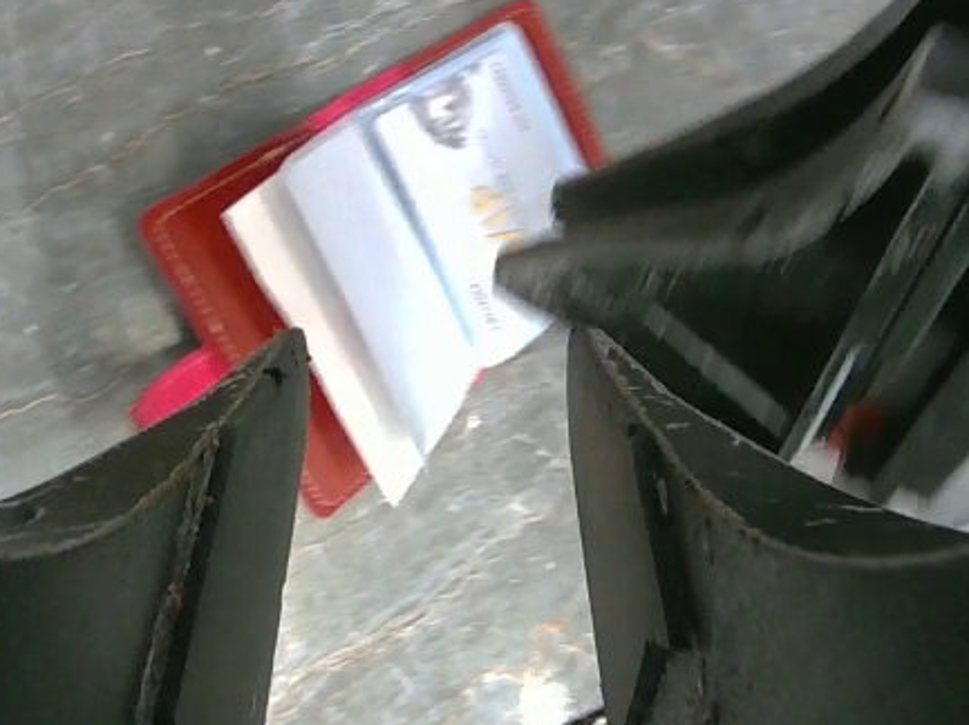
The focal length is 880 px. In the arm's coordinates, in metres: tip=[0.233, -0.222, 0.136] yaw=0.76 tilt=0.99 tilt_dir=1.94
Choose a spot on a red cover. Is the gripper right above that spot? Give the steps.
Red cover: at (227, 307)
Spot straight below the gripper: (225, 317)
Error right in the image ≈ 0.001 m
Error up in the image ≈ 0.003 m
Image right, in the arm's axes = (cos(yaw), sin(yaw)) = (cos(0.76), sin(0.76)) = (0.725, 0.689)
Image up, in the arm's axes = (-sin(yaw), cos(yaw)) = (-0.689, 0.725)
Move = error right * image right + error up * image up = 0.001 * (0.725, 0.689) + 0.003 * (-0.689, 0.725) = (-0.001, 0.003) m
New position = tip + move = (0.233, -0.222) + (-0.001, 0.003) = (0.232, -0.219) m
Distance to move = sqrt((-0.001)^2 + 0.003^2) = 0.003 m
Lined up (within 0.02 m)? 0.003 < 0.02, so yes
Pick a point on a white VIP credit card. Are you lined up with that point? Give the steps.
White VIP credit card: at (475, 144)
Spot straight below the gripper: (225, 317)
Error right in the image ≈ 0.079 m
Error up in the image ≈ 0.054 m
Image right, in the arm's axes = (cos(yaw), sin(yaw)) = (cos(0.76), sin(0.76)) = (0.725, 0.689)
Image up, in the arm's axes = (-sin(yaw), cos(yaw)) = (-0.689, 0.725)
Move = error right * image right + error up * image up = 0.079 * (0.725, 0.689) + 0.054 * (-0.689, 0.725) = (0.020, 0.094) m
New position = tip + move = (0.233, -0.222) + (0.020, 0.094) = (0.253, -0.128) m
Distance to move = sqrt(0.020^2 + 0.094^2) = 0.096 m
Lined up (within 0.02 m)? 0.096 >= 0.02, so no
